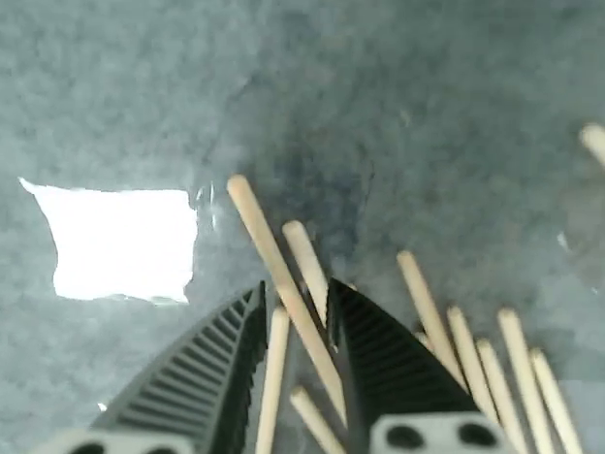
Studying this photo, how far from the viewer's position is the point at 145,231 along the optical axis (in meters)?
0.12

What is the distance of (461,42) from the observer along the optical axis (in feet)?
0.32

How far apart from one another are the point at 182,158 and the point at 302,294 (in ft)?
0.17

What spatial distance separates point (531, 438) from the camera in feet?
0.52

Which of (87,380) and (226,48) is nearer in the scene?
(226,48)

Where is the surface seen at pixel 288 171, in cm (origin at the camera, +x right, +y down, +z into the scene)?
(-0.4, -1.5, 11.5)

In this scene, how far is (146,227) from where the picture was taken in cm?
12.1

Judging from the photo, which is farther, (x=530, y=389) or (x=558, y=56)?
(x=530, y=389)

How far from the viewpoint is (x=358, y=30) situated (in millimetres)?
97

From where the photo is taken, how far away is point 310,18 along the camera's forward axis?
0.314ft

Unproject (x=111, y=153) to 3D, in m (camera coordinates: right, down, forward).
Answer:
(-0.049, -0.019, 0.112)

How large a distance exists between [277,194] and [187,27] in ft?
0.15

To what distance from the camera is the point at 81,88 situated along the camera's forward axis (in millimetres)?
104

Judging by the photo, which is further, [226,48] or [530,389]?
[530,389]

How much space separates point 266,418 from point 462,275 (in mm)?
83

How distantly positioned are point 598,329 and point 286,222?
0.10 m

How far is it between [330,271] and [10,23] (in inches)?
3.95

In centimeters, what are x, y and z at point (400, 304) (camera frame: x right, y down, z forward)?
(3.0, 2.4, 13.6)

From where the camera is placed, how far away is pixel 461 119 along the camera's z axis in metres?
0.11

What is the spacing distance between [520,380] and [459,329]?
3.1 centimetres

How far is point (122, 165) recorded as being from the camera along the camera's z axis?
0.11m
